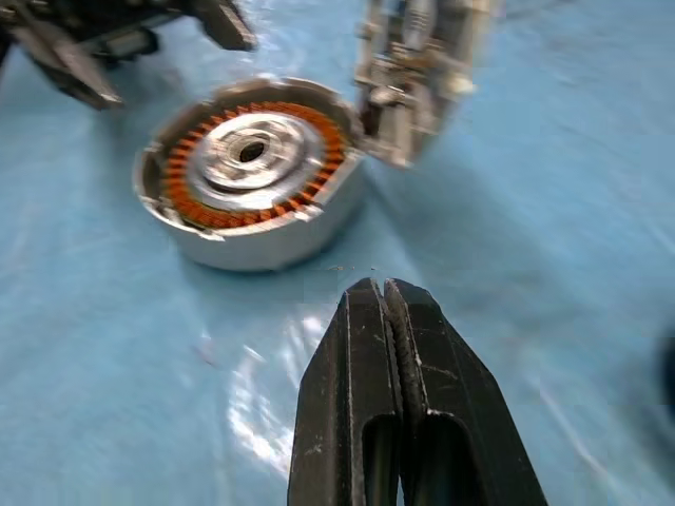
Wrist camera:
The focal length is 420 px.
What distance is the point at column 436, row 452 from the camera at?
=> Close to 6.0 cm.
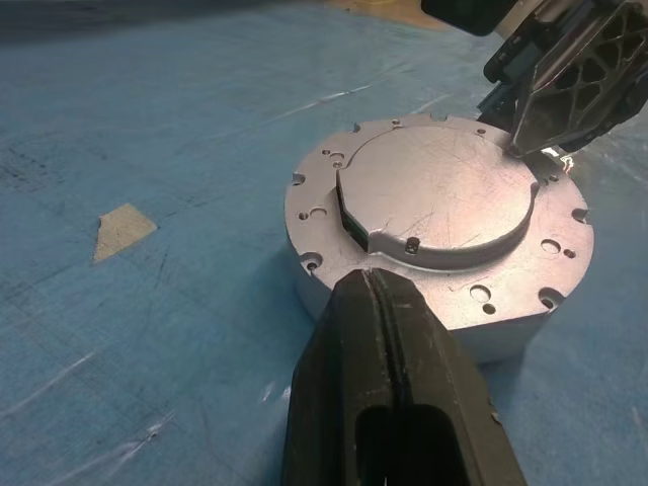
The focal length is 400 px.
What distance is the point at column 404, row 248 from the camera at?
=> Close to 11.1 cm.
